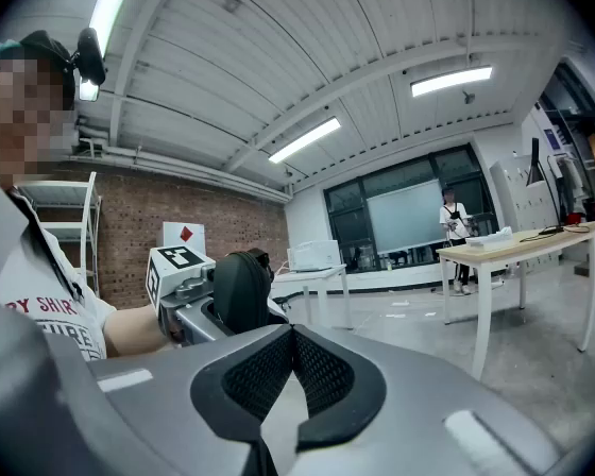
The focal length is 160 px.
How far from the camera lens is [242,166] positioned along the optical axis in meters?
3.048

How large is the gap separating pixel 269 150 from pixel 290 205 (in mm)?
1833

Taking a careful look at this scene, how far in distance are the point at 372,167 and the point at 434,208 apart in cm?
159.5

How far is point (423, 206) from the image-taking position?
285.3 cm

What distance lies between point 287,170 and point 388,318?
3.385 meters

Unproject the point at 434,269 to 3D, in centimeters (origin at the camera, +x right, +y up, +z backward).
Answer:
(262.3, -57.8, -252.5)

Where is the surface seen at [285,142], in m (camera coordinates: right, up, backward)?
(-0.208, 1.691, -2.620)

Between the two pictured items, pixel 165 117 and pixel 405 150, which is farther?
pixel 405 150

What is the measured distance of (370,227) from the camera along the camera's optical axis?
3.492 m

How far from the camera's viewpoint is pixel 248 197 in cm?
343.0

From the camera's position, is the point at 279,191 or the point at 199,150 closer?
the point at 199,150

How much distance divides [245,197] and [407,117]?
348.7 cm

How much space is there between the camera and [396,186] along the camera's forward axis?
3.174m

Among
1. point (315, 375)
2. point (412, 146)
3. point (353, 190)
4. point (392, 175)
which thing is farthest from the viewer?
point (353, 190)

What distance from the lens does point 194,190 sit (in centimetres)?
243.9

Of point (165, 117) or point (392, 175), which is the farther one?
point (392, 175)

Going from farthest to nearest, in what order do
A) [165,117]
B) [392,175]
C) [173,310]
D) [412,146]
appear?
[392,175] → [412,146] → [165,117] → [173,310]

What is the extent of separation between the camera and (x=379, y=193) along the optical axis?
3.391 m

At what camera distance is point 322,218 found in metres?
3.915

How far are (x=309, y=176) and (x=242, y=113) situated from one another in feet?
7.646

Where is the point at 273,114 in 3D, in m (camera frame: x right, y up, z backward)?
(-0.332, 1.789, -1.984)

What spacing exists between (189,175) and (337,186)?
3.275 metres

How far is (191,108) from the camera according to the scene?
4.967ft
